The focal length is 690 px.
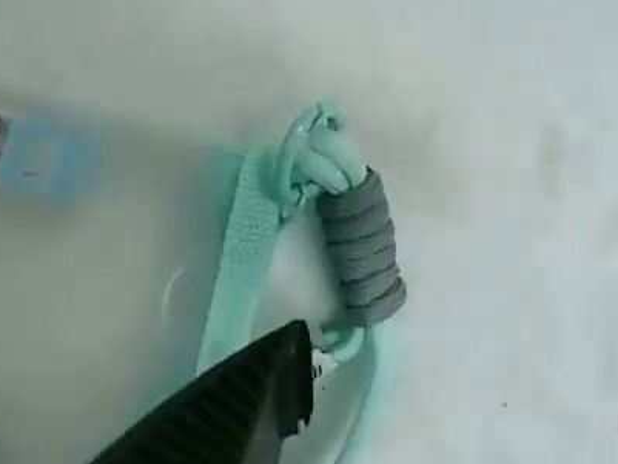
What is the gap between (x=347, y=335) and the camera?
7.02 inches

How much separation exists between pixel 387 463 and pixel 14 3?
152 millimetres

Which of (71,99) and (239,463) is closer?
(239,463)

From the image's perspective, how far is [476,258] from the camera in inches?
7.08

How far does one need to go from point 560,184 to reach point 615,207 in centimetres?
1.6

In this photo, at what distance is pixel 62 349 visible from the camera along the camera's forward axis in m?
0.189

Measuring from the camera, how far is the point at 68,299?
18.8cm

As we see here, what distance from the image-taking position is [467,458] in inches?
7.30

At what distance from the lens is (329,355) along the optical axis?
0.579 ft

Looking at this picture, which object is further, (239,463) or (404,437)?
(404,437)

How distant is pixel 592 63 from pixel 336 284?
0.086 meters

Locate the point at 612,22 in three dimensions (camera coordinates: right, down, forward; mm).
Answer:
(77, -53, 172)

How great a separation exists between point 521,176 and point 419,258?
34 mm

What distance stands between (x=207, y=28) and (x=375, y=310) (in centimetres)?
8.2

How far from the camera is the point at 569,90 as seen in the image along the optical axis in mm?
174

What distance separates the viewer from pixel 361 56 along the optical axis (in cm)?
17.6

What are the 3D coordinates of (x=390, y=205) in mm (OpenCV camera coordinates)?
(21, -7, 180)

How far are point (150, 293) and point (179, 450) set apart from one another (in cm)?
9.2

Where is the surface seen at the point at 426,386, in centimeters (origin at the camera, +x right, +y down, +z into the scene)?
(3.1, 4.1, 18.4)

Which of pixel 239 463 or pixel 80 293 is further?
pixel 80 293

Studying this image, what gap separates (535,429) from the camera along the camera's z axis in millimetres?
183
